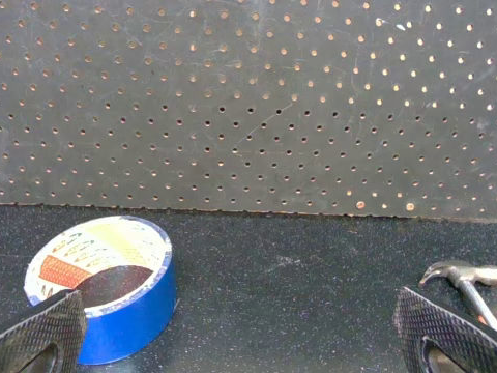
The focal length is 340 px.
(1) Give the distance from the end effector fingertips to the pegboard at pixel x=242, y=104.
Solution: 0.228 meters
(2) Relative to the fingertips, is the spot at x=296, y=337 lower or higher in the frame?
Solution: lower
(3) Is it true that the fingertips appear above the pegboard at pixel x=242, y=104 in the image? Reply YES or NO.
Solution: NO
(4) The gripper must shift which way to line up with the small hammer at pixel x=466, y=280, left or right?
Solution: right
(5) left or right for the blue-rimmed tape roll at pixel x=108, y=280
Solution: left
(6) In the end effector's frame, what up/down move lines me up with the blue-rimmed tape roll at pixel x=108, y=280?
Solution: down by 0.118 meters
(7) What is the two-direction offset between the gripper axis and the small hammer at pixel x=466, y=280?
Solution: right by 0.176 meters, down by 0.115 meters
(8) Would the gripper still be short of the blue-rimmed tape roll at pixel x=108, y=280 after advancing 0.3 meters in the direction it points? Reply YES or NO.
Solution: NO
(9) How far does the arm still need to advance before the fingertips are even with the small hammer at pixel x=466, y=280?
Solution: 0.130 meters
